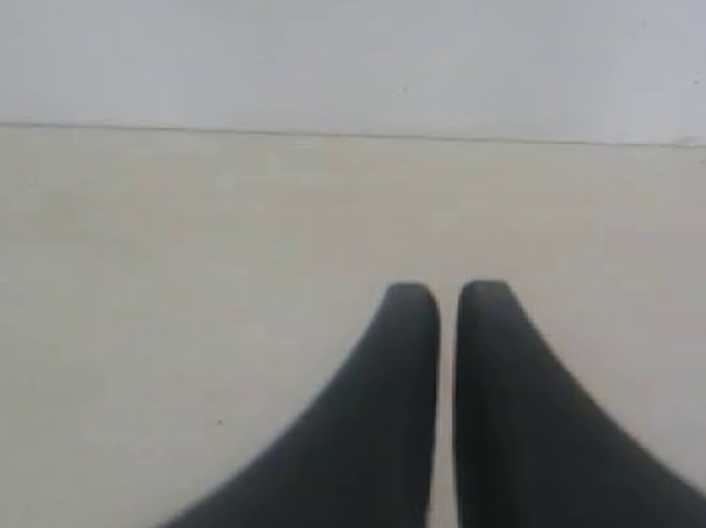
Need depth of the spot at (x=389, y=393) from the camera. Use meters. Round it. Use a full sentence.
The scene depth at the spot at (x=389, y=393) is 0.09m.
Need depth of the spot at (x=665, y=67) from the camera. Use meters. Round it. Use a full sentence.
The scene depth at the spot at (x=665, y=67) is 0.65m.
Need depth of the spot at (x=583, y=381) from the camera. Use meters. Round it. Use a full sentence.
The scene depth at the spot at (x=583, y=381) is 0.60m.
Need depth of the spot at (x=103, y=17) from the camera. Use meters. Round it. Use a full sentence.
The scene depth at the spot at (x=103, y=17) is 0.61m.
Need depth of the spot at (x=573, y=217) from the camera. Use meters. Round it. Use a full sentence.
The scene depth at the spot at (x=573, y=217) is 0.67m.
